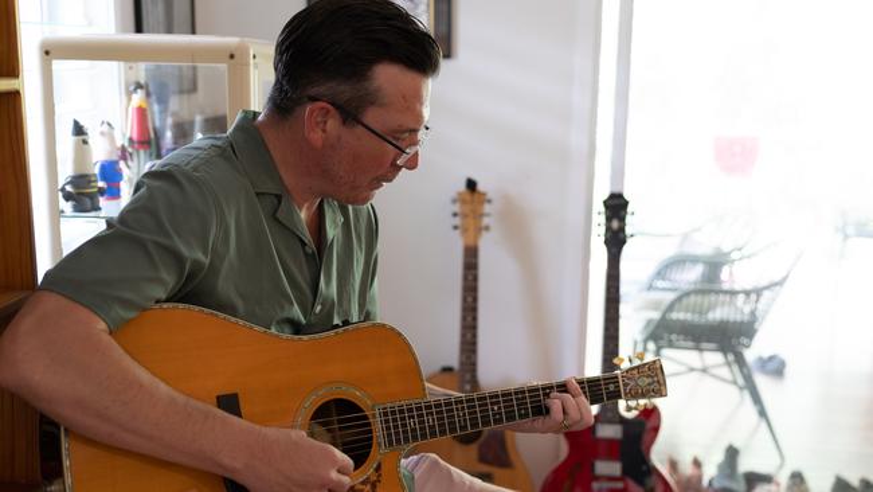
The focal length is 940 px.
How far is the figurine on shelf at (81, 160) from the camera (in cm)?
204.3
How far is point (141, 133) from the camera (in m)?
2.170
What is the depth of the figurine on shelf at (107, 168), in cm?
212.5
